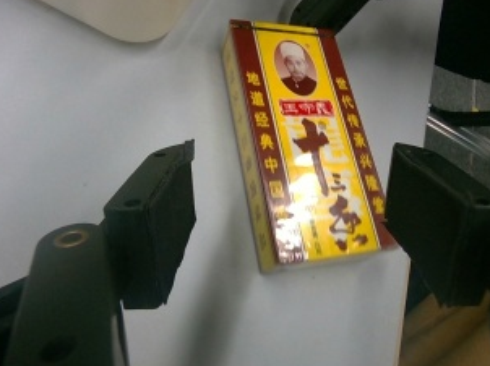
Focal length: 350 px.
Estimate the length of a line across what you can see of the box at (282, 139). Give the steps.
Real span ≈ 6.1 cm
Endpoints: (239, 148), (362, 125)
Span in the image = √((362 − 239)² + (148 − 125)²) = 125 px
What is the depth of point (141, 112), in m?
0.163
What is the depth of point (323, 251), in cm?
14.1
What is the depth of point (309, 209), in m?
0.146
